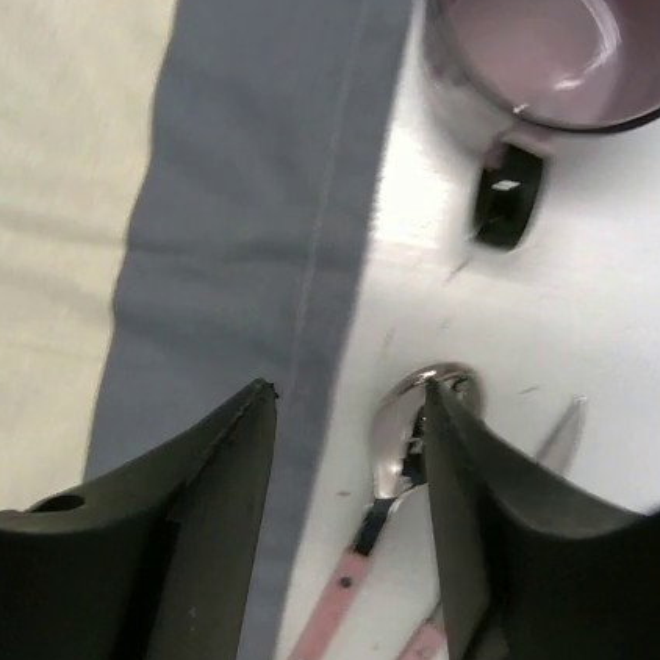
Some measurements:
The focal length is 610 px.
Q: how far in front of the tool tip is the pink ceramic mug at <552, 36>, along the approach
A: Close to 16.4 cm.
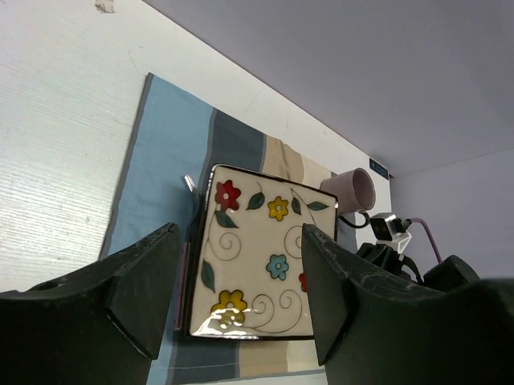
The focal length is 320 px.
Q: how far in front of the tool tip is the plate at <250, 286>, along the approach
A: Close to 8.3 cm.
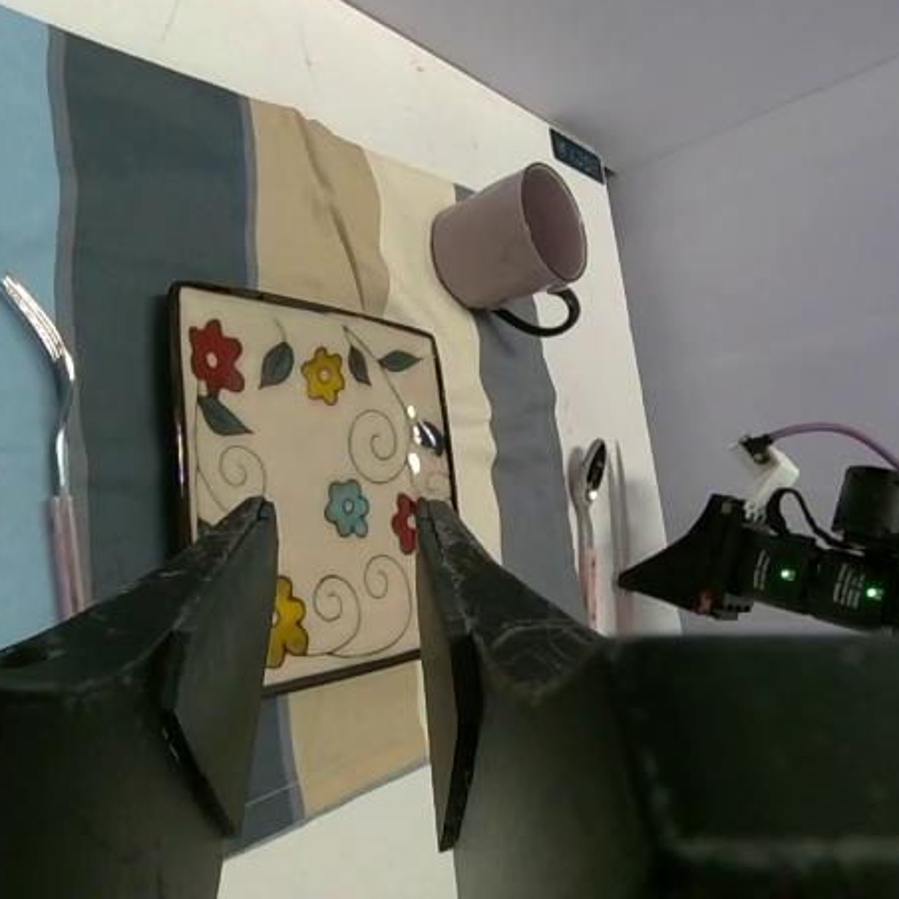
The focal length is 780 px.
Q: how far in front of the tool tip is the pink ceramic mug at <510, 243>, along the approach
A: Close to 36.3 cm.
